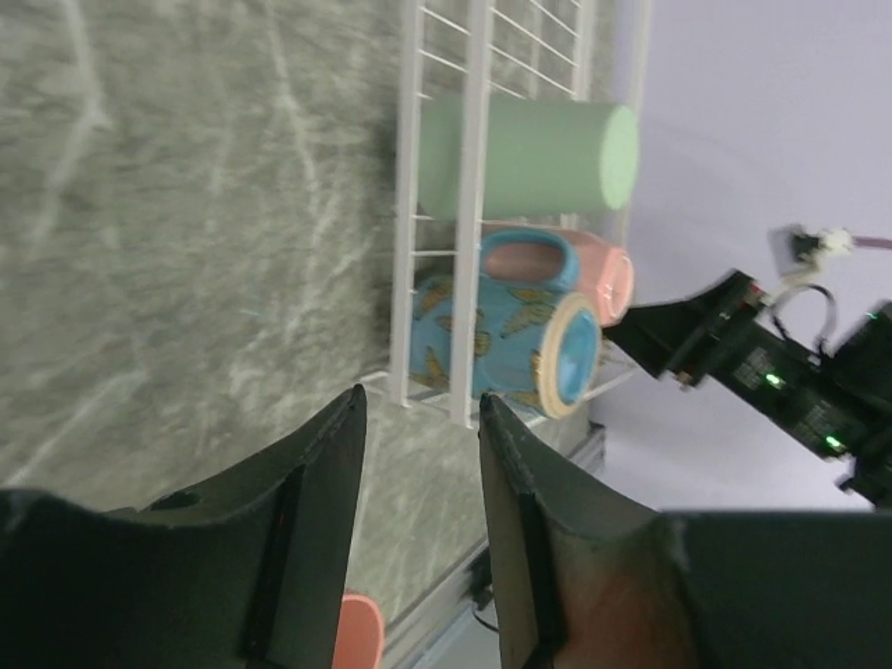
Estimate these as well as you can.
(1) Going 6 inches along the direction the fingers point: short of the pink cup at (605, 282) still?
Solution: yes
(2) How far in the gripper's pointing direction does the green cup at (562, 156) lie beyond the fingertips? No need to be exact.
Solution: 20 centimeters
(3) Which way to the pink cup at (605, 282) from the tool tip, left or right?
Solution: right
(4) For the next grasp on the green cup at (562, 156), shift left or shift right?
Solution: right
